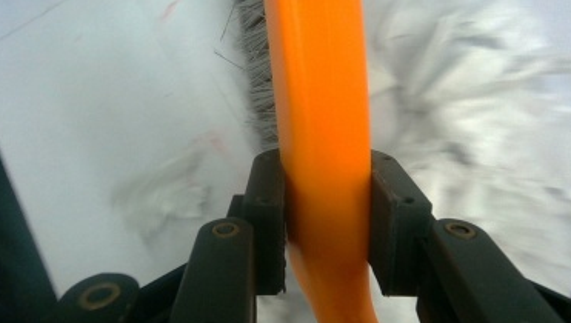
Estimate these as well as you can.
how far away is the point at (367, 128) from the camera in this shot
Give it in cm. roughly 8.6 centimeters
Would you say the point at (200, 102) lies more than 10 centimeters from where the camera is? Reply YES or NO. YES
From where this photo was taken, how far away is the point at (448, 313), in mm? roughly 64 millimeters
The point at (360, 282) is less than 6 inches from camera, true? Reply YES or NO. YES
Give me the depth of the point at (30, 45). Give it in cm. roughly 18.4 centimeters
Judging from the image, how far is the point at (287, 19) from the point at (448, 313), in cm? roughly 7.2 centimeters
